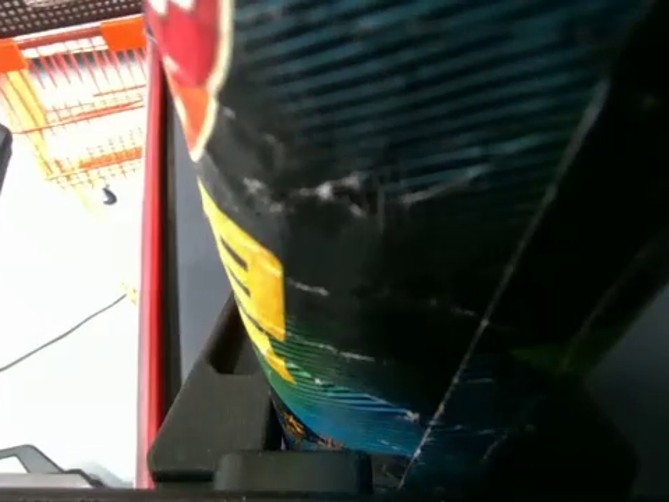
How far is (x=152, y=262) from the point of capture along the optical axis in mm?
238

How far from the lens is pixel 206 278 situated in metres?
0.233

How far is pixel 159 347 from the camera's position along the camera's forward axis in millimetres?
210

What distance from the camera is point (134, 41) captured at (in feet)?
2.184

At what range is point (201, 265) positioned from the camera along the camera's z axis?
0.779ft

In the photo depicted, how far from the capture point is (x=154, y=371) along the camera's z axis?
0.664 feet
